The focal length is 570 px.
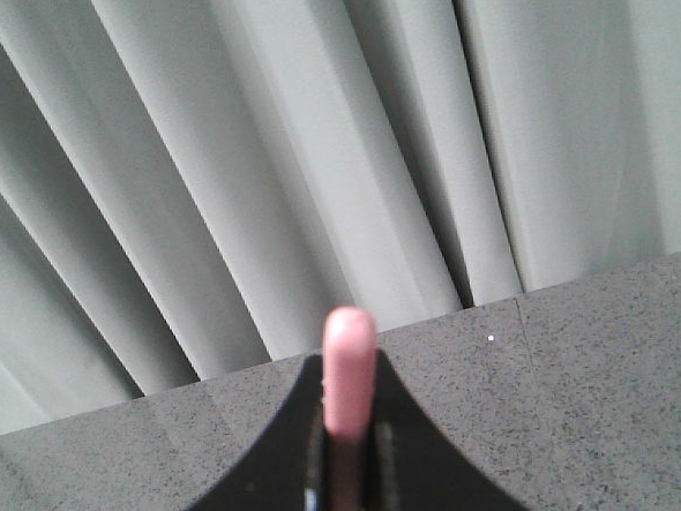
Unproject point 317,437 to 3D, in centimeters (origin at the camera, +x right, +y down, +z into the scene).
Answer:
(-0.3, 2.6, 8.1)

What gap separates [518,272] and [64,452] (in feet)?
1.46

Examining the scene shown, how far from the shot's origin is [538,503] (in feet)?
0.97

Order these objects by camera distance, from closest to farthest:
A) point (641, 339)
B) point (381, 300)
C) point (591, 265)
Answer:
point (641, 339), point (591, 265), point (381, 300)

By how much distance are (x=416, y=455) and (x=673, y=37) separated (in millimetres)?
446

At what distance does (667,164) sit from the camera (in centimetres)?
45.3

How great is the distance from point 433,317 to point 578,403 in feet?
0.54

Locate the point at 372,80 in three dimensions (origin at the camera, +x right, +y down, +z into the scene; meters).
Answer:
(0.025, -0.136, 0.438)

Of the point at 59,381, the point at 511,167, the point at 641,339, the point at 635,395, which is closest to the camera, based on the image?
the point at 635,395

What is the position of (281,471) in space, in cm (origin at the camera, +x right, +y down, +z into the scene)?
(-0.7, 2.7, 7.3)

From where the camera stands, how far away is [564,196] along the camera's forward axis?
17.31 inches

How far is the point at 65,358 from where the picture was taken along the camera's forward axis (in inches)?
22.52

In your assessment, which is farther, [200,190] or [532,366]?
[200,190]

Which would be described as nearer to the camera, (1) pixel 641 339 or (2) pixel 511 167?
(1) pixel 641 339

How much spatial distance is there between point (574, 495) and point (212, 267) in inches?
14.57

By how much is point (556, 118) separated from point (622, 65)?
0.218 ft

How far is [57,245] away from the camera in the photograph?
1.710 feet

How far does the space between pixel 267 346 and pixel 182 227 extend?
0.453ft

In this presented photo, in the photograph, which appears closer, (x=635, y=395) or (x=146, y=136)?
(x=635, y=395)

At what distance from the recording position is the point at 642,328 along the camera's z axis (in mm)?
380

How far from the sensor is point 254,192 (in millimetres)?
492

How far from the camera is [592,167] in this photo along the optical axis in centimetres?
44.2

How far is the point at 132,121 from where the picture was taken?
0.49m
